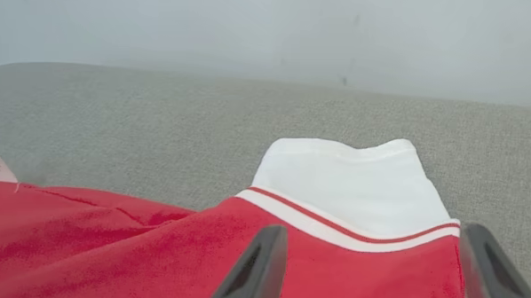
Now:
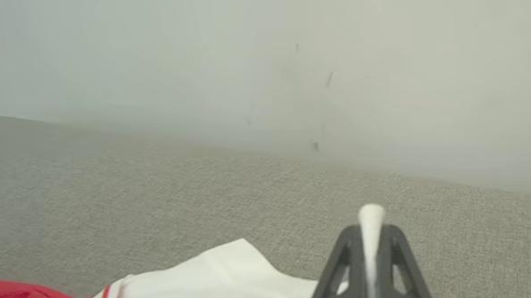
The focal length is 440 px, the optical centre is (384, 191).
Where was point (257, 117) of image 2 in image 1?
[294, 57]
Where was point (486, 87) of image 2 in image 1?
[498, 21]
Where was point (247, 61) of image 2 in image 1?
[284, 5]
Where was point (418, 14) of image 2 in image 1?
out of view
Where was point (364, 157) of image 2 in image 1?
[390, 90]
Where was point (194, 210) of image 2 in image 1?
[268, 125]
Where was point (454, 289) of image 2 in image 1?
[479, 171]
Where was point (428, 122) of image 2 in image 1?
[447, 55]
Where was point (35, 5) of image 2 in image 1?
out of view
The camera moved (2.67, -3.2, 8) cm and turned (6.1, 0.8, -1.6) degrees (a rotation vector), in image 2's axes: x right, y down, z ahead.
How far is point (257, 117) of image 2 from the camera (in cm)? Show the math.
Same point in image 1: (294, 57)
Lens distortion: small
Corrected for the turn = (294, 57) rotated by (-6.1, -0.8, 1.6) degrees = (293, 104)
Parallax in x = 293 - 257 = 36 px
Pixels from centre = 293 - 384 = -91 px
Depth = (focal length * move right - pixels from centre * move ahead) / parallax = (440 * 2.67 - (-91) * 8) / 36 = (1174.8 - (-728)) / 36 = 1902.8 / 36 = 52.9 cm
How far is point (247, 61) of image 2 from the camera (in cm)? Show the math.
Same point in image 1: (284, 5)
Lens distortion: small
Corrected for the turn = (284, 5) rotated by (-6.1, -0.8, 1.6) degrees = (286, 55)
Parallax in x = 286 - 247 = 39 px
Pixels from centre = 286 - 384 = -98 px
Depth = (focal length * move right - pixels from centre * move ahead) / parallax = (440 * 2.67 - (-98) * 8) / 39 = (1174.8 - (-784)) / 39 = 1958.8 / 39 = 50.2 cm
